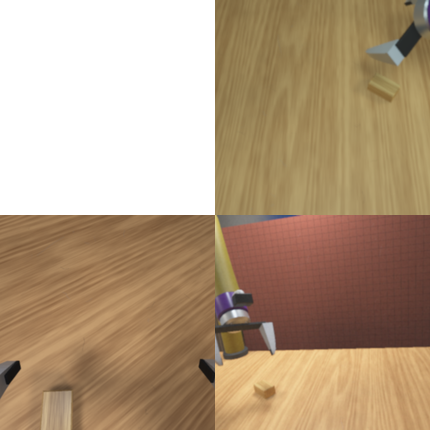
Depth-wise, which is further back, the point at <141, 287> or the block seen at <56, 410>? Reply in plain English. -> The farther one is the point at <141, 287>.
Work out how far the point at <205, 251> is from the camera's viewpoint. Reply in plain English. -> Estimated at 334 mm.
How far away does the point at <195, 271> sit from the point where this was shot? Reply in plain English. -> Depth: 311 mm.
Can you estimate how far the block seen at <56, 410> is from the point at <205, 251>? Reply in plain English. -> That's roughly 347 mm.
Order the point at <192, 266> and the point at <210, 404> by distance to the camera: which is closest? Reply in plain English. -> Should be the point at <210, 404>.
